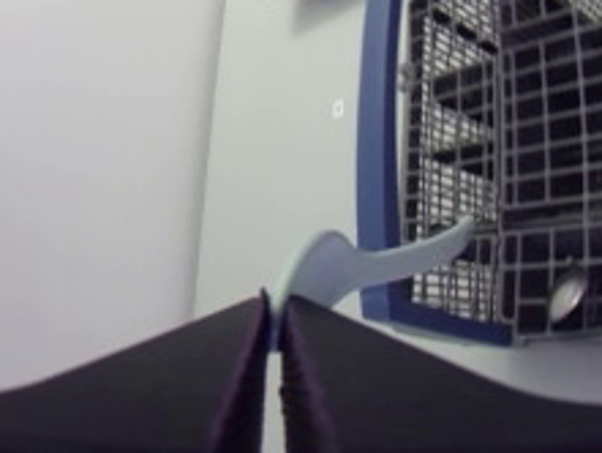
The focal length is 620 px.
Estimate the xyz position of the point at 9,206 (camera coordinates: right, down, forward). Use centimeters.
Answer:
(-33.8, -1.7, 66.3)

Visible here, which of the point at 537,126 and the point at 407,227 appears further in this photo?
the point at 407,227

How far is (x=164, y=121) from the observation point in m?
0.809

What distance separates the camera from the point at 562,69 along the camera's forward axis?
0.967 ft

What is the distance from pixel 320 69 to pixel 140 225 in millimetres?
304

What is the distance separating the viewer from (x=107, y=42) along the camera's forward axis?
766 millimetres

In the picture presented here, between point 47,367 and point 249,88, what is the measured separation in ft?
1.399

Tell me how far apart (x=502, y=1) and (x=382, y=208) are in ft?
0.534

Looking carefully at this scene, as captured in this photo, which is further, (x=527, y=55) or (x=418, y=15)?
(x=418, y=15)

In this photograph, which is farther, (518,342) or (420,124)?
(420,124)

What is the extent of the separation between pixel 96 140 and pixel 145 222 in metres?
0.122

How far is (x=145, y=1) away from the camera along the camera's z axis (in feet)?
2.655

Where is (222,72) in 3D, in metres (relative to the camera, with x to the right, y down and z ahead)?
(-0.110, -0.214, 0.839)

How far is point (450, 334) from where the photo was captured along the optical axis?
260mm

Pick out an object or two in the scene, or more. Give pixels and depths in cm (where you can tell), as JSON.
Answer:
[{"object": "basket", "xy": [546, 137], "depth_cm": 29.9}, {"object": "utensil", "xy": [366, 260]}]

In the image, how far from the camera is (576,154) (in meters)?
0.285

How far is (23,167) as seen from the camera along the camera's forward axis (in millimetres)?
677

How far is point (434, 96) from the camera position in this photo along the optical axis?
359 mm
